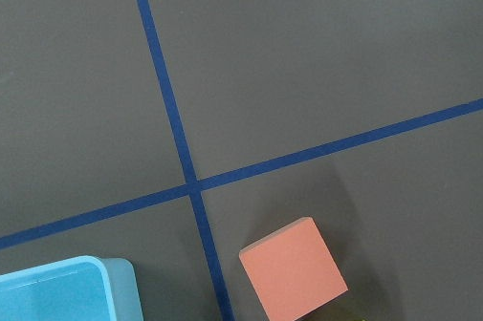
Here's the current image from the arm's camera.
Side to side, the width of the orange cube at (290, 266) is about 6.2 centimeters.
